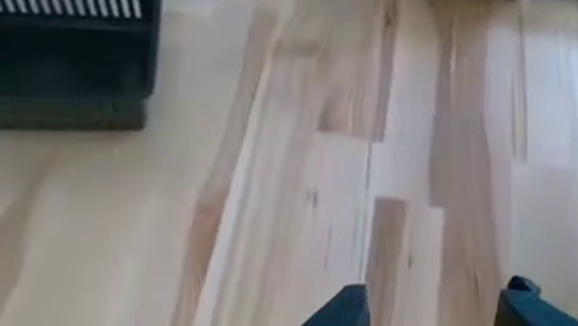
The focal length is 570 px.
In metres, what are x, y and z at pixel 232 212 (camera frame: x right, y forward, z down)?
(-0.032, 0.345, 0.030)

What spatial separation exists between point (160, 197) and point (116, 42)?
116mm

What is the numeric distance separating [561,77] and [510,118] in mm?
64

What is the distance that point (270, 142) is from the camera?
1.219 ft

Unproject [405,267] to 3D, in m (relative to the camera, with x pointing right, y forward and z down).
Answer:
(0.070, 0.333, 0.062)

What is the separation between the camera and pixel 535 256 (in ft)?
1.114

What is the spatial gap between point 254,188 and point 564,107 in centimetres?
23.5

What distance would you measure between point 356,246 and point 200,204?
0.313 feet

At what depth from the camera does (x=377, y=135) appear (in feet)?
1.243

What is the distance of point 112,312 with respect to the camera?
31.3cm

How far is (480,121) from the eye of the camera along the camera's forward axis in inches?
15.35

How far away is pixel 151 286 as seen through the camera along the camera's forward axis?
12.63 inches

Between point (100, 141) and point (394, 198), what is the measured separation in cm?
18.2

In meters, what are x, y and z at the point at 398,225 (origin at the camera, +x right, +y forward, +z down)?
(0.068, 0.346, 0.038)

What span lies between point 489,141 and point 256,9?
0.626 ft

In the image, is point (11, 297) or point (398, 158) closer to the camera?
point (11, 297)

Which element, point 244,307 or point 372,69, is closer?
point 244,307

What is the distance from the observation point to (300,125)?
1.246 feet

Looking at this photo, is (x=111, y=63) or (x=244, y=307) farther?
(x=111, y=63)

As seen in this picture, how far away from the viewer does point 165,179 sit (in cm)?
35.4

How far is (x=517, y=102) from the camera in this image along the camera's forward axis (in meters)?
0.401
